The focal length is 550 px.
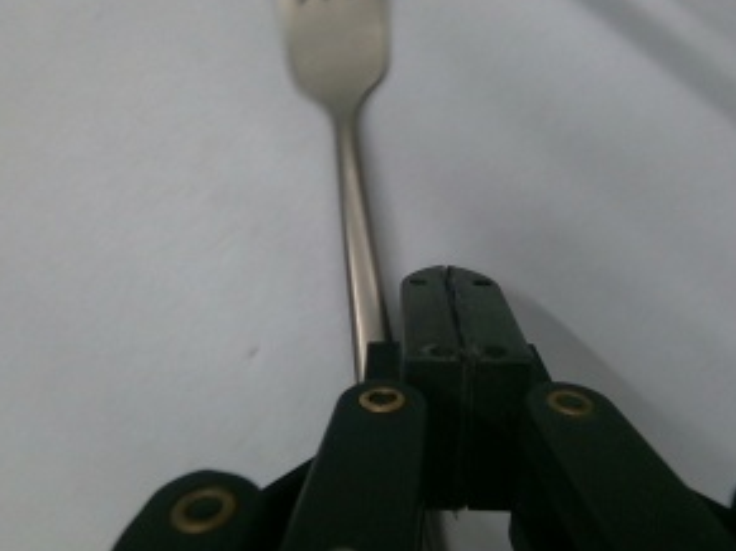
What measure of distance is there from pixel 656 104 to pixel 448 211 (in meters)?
0.052

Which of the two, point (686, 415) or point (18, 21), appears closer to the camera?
point (686, 415)

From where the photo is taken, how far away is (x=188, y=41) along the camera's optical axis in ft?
0.422

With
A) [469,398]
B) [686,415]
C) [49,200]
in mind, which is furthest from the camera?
[49,200]

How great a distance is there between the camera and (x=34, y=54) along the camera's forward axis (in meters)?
0.131

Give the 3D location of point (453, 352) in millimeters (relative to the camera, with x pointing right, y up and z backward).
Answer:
(12, -10, -74)

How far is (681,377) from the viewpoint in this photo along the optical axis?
104 millimetres

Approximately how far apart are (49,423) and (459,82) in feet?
0.365

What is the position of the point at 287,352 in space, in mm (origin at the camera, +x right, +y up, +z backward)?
(-16, -15, -111)

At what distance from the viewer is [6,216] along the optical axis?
0.123 metres

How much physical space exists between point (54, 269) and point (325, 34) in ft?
0.259

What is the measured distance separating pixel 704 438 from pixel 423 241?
0.065 m

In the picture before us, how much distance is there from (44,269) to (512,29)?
116 mm

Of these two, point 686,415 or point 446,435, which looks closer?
point 446,435

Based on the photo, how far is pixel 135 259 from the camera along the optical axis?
11.8 centimetres

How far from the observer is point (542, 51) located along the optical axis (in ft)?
0.398

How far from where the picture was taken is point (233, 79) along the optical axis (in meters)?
0.126

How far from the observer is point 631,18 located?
0.398 feet

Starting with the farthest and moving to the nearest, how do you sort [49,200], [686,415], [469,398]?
1. [49,200]
2. [686,415]
3. [469,398]

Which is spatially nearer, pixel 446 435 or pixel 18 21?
pixel 446 435

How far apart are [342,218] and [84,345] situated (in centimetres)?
5.9

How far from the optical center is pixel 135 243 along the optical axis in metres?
0.119

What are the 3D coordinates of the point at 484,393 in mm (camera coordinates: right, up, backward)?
(16, -16, -73)
